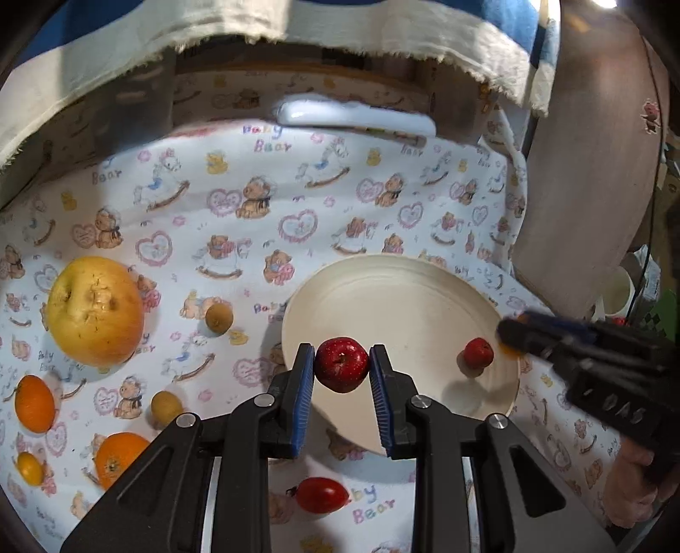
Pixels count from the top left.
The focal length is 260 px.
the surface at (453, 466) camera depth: 47 mm
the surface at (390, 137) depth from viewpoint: 202 mm
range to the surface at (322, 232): 243 mm
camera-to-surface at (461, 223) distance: 310 mm
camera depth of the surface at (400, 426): 68 mm
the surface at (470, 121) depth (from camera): 241 mm
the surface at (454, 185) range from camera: 279 mm
